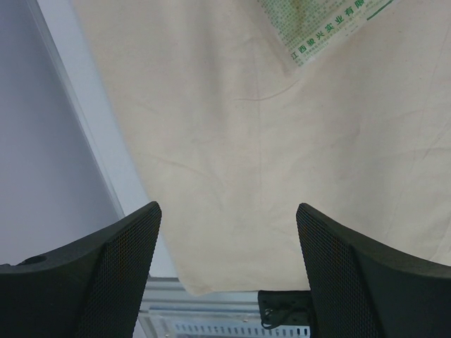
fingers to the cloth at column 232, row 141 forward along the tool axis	13 cm
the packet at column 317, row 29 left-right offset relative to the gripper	right: 7 cm
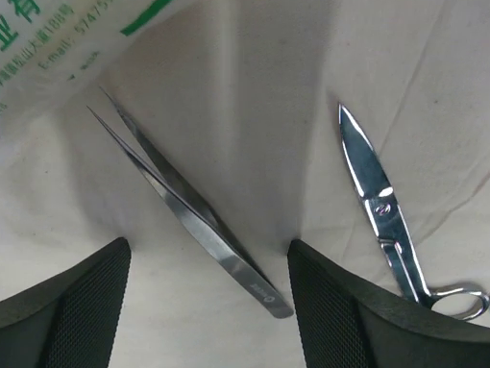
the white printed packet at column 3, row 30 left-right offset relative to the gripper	left: 3 cm
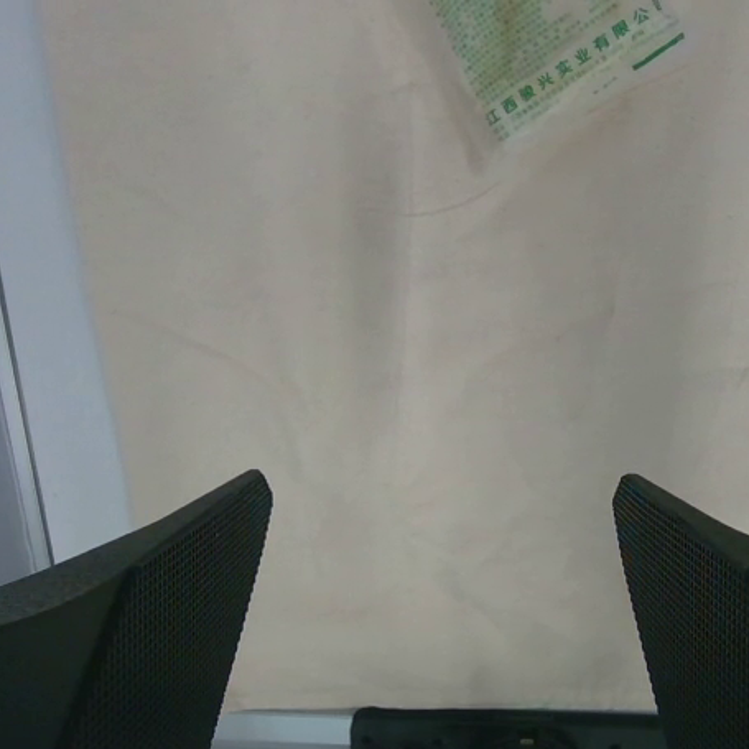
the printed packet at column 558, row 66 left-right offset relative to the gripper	right: 4 cm
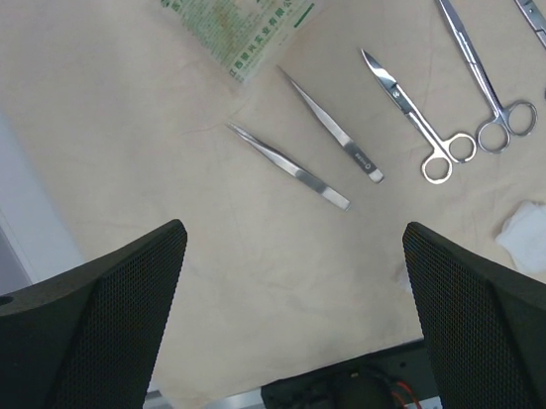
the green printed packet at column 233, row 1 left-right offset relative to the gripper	left: 4 cm
